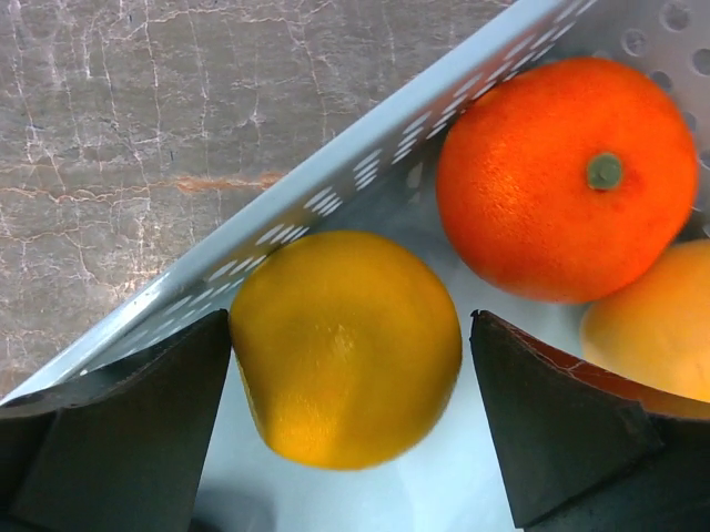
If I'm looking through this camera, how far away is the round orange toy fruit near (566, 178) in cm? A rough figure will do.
It's 12 cm away.
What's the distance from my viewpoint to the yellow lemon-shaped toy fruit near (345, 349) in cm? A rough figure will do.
The depth is 12 cm.
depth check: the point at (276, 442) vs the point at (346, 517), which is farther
The point at (346, 517) is the farther one.
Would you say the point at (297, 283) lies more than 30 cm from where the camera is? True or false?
False.
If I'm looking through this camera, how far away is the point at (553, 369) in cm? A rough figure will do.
9 cm or so.
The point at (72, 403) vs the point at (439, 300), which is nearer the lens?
The point at (72, 403) is closer to the camera.
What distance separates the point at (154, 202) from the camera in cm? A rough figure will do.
I'd estimate 17 cm.
